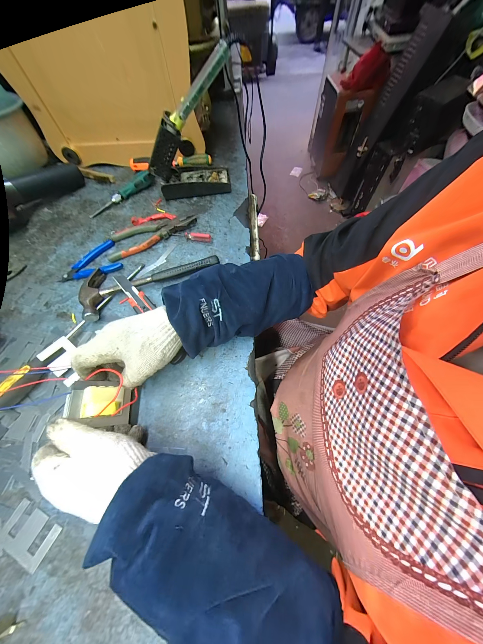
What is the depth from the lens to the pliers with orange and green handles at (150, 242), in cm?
45.2
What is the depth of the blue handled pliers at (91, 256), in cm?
42.6
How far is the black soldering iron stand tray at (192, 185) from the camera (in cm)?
51.4
